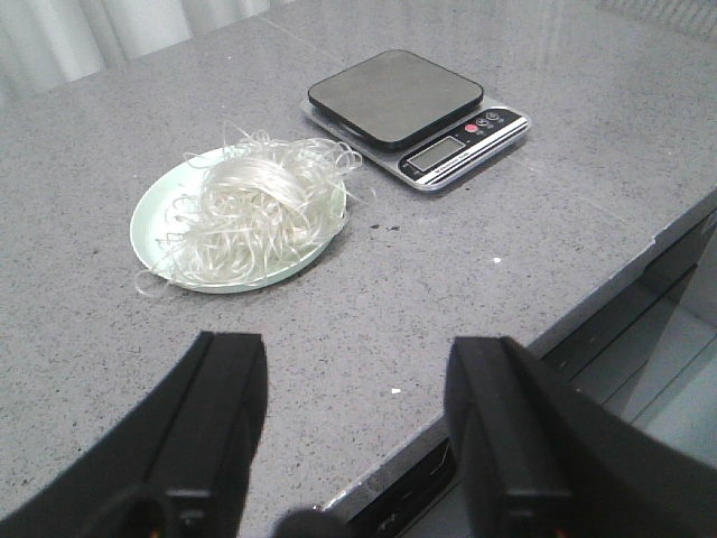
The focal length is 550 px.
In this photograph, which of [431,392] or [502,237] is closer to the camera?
[431,392]

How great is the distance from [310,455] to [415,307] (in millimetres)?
129

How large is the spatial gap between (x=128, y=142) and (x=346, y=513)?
1.485 ft

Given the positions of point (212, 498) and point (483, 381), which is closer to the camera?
point (212, 498)

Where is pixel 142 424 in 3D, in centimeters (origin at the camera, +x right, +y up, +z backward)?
(-3.2, -2.7, -8.2)

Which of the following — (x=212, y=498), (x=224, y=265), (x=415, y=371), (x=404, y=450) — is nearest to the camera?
(x=212, y=498)

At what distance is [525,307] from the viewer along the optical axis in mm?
396

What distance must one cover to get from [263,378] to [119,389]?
313 millimetres

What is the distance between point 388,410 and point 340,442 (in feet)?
0.118

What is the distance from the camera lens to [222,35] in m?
0.777

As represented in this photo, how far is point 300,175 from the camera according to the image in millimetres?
421

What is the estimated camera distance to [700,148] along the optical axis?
0.507 metres

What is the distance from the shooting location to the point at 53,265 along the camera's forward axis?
0.470m

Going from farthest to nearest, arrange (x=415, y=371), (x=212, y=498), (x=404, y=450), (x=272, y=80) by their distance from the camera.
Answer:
(x=272, y=80) > (x=415, y=371) > (x=404, y=450) > (x=212, y=498)

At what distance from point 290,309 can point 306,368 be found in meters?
0.054

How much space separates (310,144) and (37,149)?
1.124 feet

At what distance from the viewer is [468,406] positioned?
0.096m

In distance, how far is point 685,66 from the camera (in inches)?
24.01

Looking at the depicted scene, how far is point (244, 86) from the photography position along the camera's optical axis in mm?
665

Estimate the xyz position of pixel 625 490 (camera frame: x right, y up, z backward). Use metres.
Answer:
(0.032, -0.029, -0.066)

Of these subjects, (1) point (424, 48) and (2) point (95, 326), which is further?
(1) point (424, 48)

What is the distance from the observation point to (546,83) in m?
0.610

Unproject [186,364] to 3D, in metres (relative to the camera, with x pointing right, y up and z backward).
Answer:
(-0.031, -0.021, -0.098)
